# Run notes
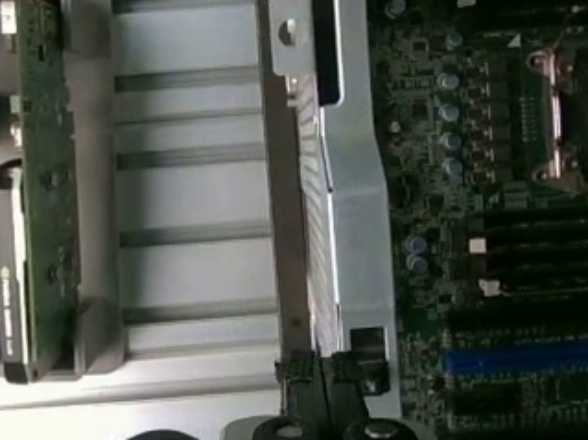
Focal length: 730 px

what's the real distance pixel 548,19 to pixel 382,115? Around 0.093 metres.
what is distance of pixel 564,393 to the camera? Around 0.370 metres.
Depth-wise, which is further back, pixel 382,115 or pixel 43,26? Pixel 382,115.
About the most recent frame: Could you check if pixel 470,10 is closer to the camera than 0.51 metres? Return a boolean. True
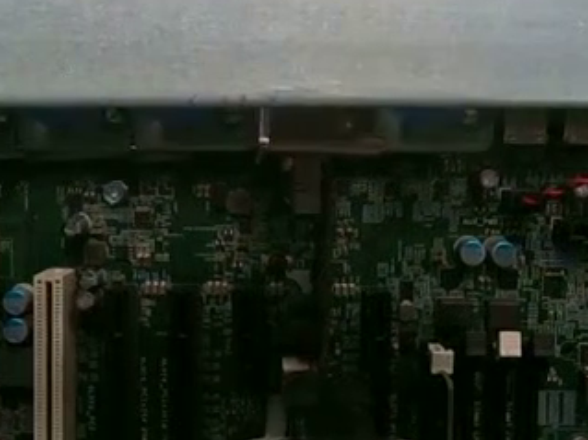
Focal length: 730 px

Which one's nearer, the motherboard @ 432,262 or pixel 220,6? Pixel 220,6.
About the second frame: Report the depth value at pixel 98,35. Around 0.083 metres.
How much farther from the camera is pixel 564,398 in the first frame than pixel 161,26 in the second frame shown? 0.287 metres.
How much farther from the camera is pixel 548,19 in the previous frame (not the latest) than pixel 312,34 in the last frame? 0.264 metres.
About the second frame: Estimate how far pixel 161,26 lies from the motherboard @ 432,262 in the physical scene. Around 0.169 metres.
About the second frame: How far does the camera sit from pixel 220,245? Around 0.236 metres.
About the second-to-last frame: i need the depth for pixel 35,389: Around 0.378 metres.
